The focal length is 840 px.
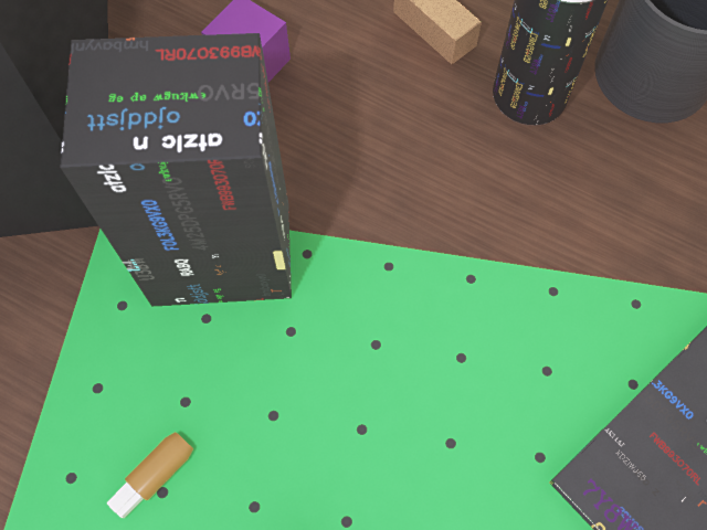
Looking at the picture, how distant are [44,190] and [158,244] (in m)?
0.10

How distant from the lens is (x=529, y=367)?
513 mm

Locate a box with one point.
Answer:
(181,163)

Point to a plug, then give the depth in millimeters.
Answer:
[151, 474], 478 millimeters

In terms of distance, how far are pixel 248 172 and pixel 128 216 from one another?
0.07 m

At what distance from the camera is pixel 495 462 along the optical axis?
19.33 inches

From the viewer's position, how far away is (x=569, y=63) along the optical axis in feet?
1.69

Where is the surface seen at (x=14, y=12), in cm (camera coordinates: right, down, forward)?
(-16.0, -11.9, 40.9)

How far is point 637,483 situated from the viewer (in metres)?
0.47

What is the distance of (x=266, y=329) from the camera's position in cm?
52.4

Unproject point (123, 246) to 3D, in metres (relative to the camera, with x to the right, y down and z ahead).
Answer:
(-0.120, -0.010, 0.448)

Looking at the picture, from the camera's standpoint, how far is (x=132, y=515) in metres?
0.48

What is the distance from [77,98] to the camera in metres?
0.38

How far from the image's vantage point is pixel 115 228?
42.7 centimetres

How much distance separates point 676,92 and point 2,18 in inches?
15.92

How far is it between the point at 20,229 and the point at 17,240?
0.01 meters
